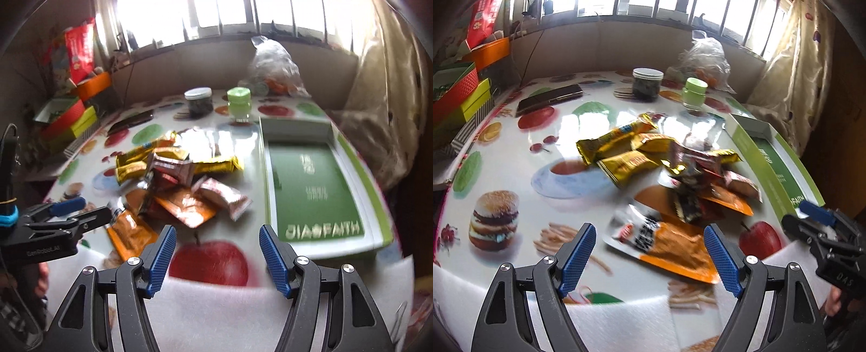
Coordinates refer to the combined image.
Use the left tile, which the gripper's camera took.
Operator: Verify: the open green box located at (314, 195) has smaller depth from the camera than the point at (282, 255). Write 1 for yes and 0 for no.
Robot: 0
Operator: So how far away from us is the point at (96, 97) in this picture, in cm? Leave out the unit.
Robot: 50.6
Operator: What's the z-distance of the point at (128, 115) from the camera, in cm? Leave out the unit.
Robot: 52.1
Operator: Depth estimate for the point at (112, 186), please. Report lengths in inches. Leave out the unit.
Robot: 10.1
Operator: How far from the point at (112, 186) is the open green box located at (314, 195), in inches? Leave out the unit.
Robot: 12.6
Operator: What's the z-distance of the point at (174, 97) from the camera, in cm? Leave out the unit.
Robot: 56.1
